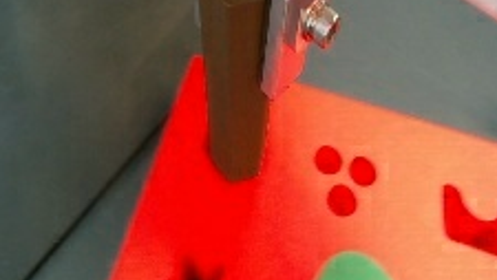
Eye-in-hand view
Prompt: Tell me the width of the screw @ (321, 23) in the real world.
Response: Around 0.5in across.

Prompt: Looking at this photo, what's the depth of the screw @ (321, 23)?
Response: The screw @ (321, 23) sits about 4.3in away.

